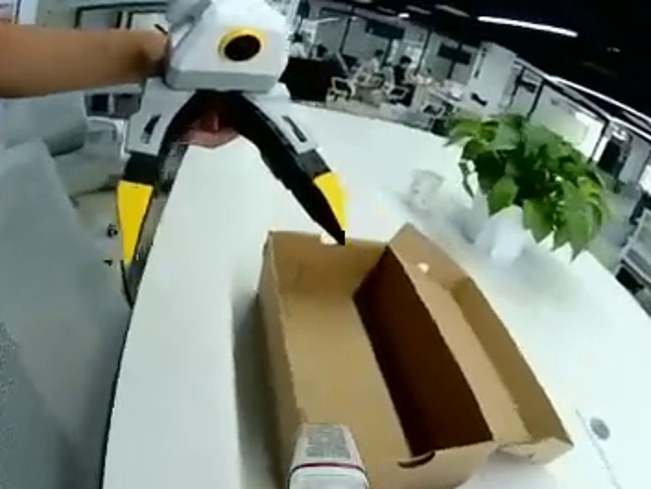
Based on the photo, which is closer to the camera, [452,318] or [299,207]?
[452,318]

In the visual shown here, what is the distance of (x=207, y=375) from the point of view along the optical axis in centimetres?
35.8

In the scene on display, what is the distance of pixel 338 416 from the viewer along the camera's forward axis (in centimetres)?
34.9

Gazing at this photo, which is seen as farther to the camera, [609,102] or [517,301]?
[609,102]

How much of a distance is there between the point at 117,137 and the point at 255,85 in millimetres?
1579

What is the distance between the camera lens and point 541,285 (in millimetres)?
734

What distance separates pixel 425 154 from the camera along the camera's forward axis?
1.427 meters

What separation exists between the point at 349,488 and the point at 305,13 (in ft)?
22.168

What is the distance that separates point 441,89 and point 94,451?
6542 millimetres

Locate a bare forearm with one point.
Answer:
[30,50]

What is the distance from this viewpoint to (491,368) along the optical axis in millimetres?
443

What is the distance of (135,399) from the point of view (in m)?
0.312

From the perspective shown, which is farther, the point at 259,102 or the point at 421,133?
the point at 421,133

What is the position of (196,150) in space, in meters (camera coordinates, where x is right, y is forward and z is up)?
(-0.312, 0.904, 0.240)

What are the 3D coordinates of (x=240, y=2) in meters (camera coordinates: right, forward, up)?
(-0.051, 0.202, 0.151)

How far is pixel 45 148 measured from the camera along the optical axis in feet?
0.949

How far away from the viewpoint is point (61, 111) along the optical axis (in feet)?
4.512

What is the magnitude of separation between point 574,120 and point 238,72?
633.3 cm
